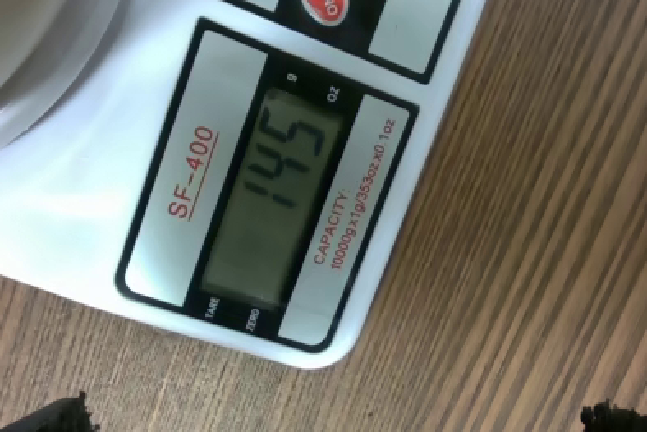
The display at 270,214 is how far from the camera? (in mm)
Approximately 131 millimetres.
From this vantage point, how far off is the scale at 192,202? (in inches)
5.0 inches.
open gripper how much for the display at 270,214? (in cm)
Something like 2.1 centimetres.
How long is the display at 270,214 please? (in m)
Approximately 0.051 metres.
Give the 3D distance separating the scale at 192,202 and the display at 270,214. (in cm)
That's roughly 1.8 centimetres.
